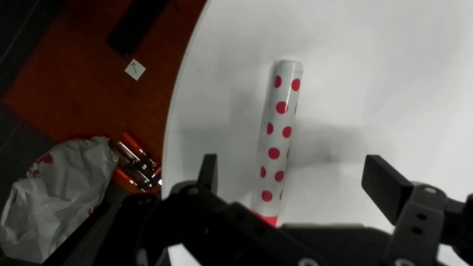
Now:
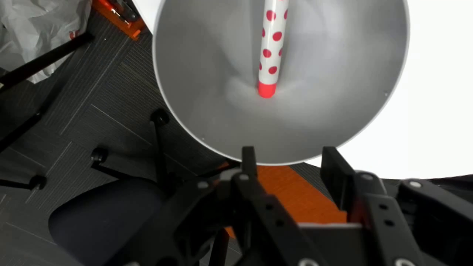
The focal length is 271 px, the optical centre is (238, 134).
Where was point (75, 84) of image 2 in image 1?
[84, 249]
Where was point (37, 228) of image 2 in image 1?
out of view
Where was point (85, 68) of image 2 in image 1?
[97, 233]
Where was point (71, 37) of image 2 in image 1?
[89, 213]
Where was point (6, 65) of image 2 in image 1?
[20, 253]
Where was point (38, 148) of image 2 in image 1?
out of view
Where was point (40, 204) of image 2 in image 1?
out of view
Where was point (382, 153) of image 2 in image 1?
out of view
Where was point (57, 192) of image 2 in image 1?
out of view
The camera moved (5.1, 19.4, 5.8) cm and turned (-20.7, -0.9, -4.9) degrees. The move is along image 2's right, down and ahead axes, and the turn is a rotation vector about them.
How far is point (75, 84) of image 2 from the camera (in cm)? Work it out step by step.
Match in image 1: (84, 249)
Lens distortion: small
With the camera's turn undone = (84, 249) rotated by (20.7, 0.9, 4.9) degrees = (96, 133)
Shift in y = 133 − 84 = 49 px
Pixels from centre = 133 − 134 = -1 px
Depth = (focal length × move down − pixels from centre × move ahead) ÷ shift = (271 × 19.4 − (-1) × 5.8) ÷ 49 = (5257.4 − (-5.8)) ÷ 49 = 5263.2 ÷ 49 = 107.4 cm
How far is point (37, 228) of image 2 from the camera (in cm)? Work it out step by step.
Match in image 1: out of view, so can't triangulate
Estimated depth ≈ 159.8 cm
